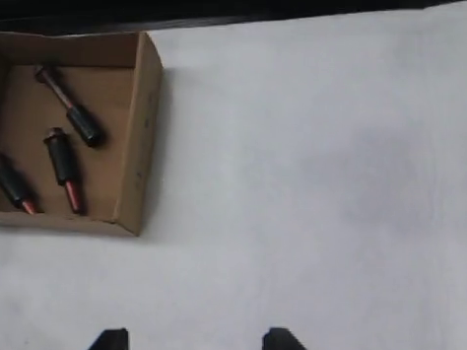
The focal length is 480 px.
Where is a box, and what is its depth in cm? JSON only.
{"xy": [139, 129], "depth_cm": 35.4}
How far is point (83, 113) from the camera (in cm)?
39.0
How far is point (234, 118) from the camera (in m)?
0.381
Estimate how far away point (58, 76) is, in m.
0.412
